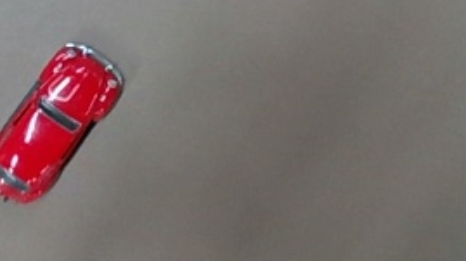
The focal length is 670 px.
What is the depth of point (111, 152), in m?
0.439
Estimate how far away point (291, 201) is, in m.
0.449
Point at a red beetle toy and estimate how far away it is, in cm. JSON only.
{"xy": [49, 125], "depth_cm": 40.5}
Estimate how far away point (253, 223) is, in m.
0.450
